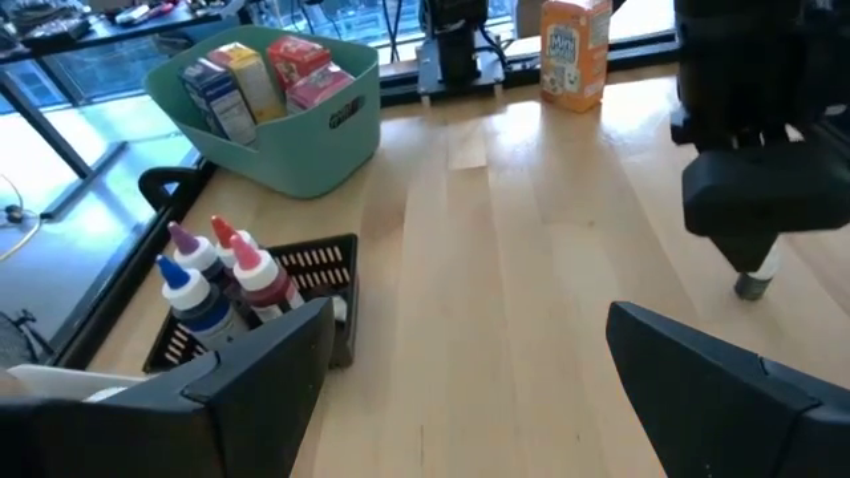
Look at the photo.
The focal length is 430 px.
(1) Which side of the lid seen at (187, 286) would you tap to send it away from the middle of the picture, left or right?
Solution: right
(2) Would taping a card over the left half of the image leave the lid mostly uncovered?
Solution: no
